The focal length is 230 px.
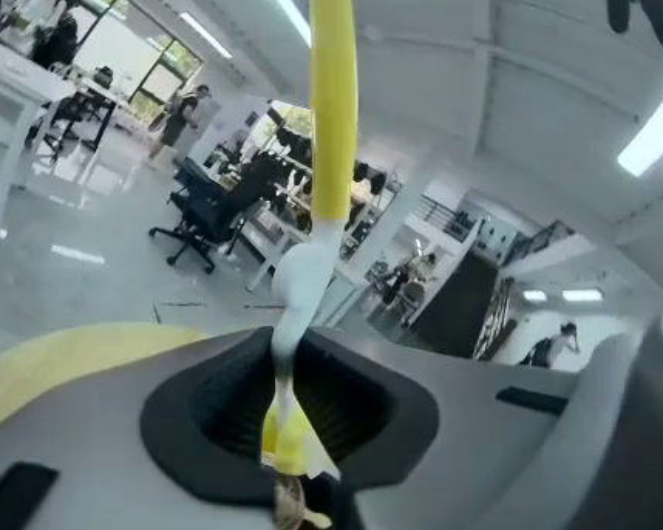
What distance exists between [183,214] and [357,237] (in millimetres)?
2078

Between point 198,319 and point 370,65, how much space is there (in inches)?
126.98

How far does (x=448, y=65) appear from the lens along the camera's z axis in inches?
65.26

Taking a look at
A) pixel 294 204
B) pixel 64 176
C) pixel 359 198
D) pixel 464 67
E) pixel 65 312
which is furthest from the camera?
pixel 294 204

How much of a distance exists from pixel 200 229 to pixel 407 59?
264.2cm

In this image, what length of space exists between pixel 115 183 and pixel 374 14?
3.197 metres

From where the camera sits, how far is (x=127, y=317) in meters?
0.937

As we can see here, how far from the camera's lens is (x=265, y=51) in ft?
9.562

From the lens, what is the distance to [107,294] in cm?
91.1

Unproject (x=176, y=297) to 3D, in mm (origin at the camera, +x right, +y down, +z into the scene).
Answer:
(-1010, 259, 1356)

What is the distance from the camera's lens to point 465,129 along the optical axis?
241.4 centimetres

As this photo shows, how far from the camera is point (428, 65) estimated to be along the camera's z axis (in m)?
1.793

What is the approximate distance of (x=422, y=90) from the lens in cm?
221.4

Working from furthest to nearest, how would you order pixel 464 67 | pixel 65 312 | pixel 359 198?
pixel 359 198 → pixel 464 67 → pixel 65 312

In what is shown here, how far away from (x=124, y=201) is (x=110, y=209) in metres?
0.311

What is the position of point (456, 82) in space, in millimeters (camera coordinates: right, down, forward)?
(1342, -1680, 1813)

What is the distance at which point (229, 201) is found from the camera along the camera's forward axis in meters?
1.604

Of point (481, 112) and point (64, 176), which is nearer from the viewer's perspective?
point (64, 176)

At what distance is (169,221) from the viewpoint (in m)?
2.039

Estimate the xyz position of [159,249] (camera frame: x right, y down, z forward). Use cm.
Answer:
(-138.4, -7.6, 157.8)

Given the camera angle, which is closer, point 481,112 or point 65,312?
point 65,312

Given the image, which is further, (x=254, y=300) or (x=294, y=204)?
(x=294, y=204)

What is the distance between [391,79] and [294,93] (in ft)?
8.130
